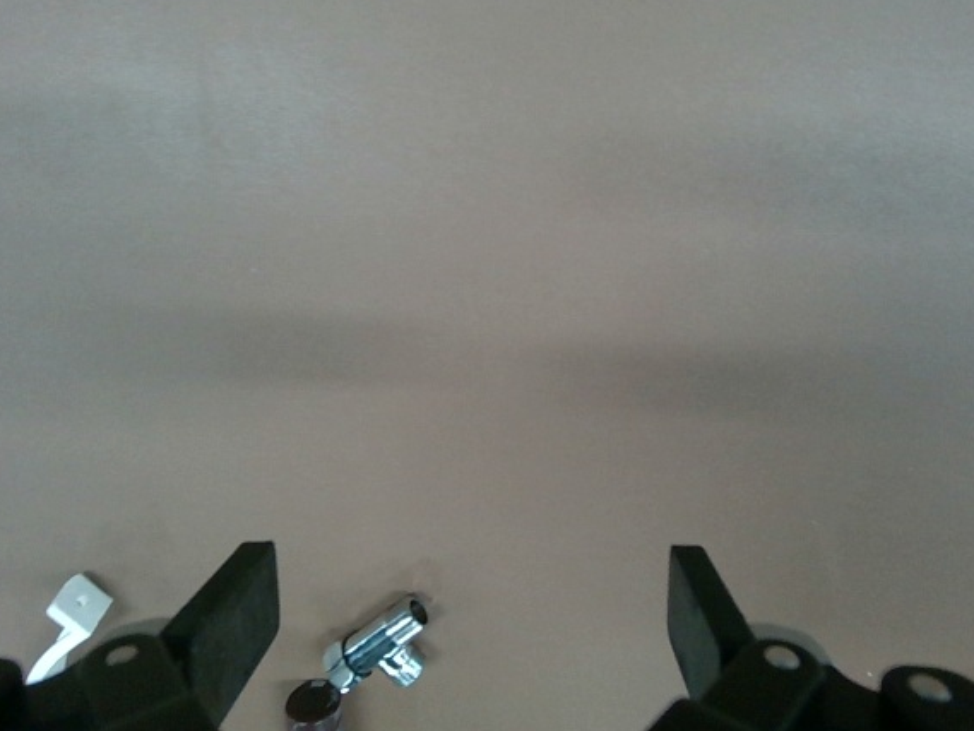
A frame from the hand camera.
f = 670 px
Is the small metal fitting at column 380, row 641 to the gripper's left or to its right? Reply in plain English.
From the hand's current position, the small metal fitting at column 380, row 641 is to the left.
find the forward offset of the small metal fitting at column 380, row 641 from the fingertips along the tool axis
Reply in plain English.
The approach depth from the fingertips to the small metal fitting at column 380, row 641 is about 17.2 cm.
